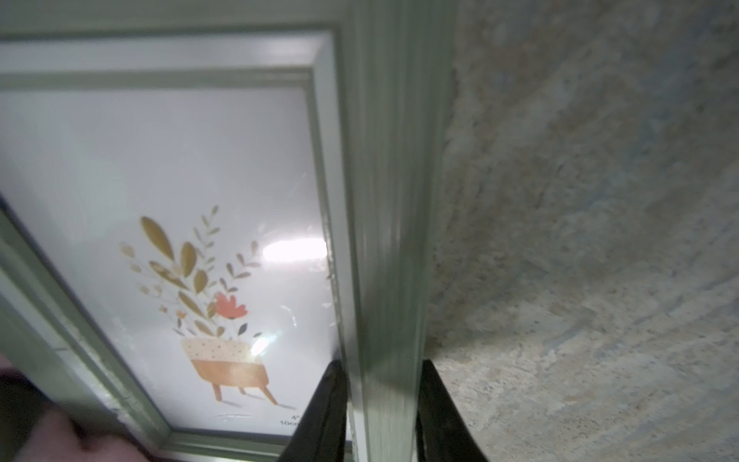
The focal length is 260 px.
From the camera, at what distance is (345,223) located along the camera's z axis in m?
0.067

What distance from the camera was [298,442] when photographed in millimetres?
61

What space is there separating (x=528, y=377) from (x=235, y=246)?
0.113 m

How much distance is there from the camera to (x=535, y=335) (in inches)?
3.47

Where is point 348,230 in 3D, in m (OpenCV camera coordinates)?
(-0.006, 0.000, 0.067)

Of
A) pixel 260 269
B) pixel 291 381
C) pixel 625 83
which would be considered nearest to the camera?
pixel 625 83

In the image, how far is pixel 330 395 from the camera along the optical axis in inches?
2.98

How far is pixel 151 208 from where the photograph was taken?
70 millimetres

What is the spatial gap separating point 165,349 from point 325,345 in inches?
2.55

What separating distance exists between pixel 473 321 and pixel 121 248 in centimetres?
11.2

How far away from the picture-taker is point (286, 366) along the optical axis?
100mm

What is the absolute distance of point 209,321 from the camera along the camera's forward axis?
0.091 meters

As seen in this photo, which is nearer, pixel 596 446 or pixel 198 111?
pixel 198 111

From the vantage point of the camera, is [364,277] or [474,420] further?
[474,420]

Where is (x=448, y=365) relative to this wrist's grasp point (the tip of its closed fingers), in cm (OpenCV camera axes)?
(2.9, -0.2, 0.5)

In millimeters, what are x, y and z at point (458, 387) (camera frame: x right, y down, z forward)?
(35, 61, 106)

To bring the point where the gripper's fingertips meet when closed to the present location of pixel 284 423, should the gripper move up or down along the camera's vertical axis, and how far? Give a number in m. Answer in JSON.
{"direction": "down", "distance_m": 0.034}

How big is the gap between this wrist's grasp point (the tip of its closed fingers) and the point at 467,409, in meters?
0.050

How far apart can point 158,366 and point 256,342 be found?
5.1 centimetres

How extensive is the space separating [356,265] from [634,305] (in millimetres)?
86

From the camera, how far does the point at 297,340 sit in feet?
0.303

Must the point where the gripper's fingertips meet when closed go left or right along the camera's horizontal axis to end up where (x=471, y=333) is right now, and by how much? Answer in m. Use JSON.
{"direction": "right", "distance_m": 0.034}

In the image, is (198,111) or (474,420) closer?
(198,111)

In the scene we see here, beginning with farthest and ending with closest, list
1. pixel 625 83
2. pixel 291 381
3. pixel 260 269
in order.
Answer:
1. pixel 291 381
2. pixel 260 269
3. pixel 625 83

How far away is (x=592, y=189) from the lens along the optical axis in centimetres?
6.3

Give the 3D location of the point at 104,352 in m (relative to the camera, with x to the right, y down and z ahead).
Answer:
(-0.108, 0.046, 0.104)

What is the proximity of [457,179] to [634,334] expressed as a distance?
0.081m
